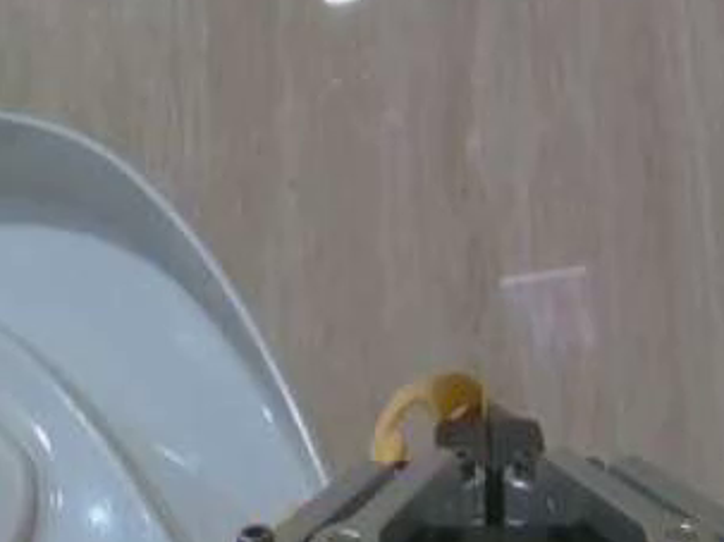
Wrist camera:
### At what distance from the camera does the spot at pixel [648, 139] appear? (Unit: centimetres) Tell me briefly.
It's 42.7 cm away.

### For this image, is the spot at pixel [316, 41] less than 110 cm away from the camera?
Yes.

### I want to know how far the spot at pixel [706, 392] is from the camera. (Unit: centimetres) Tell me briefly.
Somewhere near 40.3 cm.

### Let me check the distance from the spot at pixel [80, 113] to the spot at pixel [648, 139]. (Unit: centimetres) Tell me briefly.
Estimated: 34.9 cm.

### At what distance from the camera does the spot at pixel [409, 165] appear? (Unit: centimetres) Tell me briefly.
Estimated at 45.7 cm.

